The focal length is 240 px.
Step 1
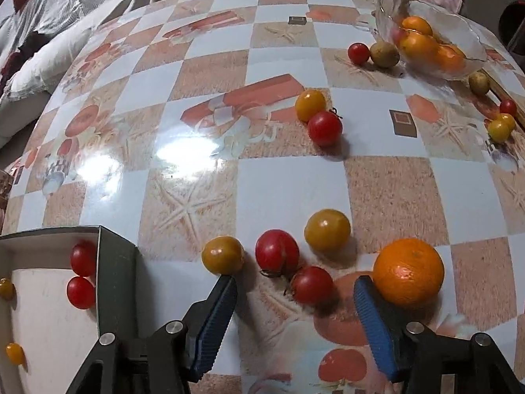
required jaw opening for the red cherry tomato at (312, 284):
0.8 inches
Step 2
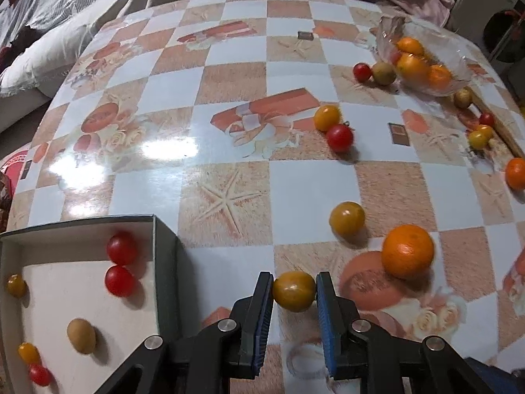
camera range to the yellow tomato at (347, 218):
5.9 inches
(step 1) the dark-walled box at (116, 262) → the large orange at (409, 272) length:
5.8 inches
